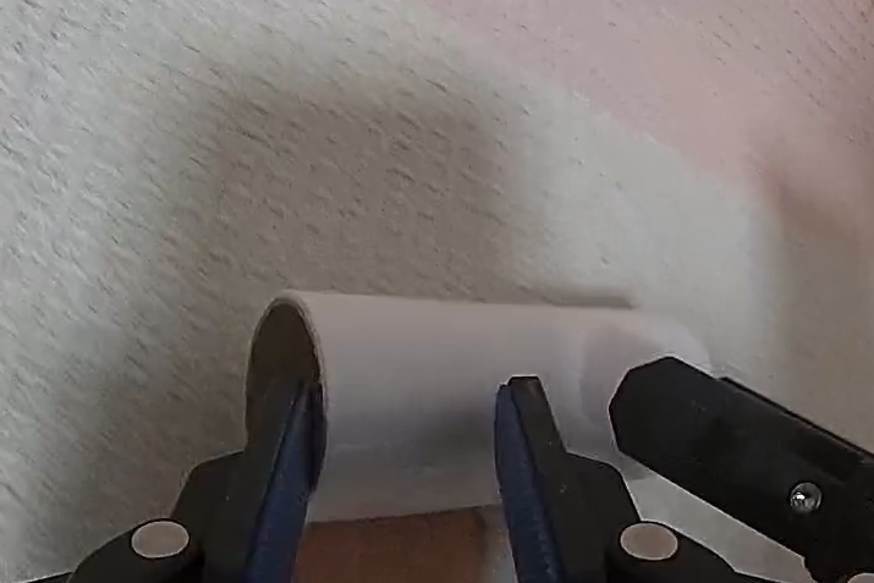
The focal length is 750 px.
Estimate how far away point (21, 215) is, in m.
0.139
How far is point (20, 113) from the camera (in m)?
0.145
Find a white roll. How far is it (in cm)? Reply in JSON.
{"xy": [410, 373], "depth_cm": 13.6}
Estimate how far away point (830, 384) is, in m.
0.263
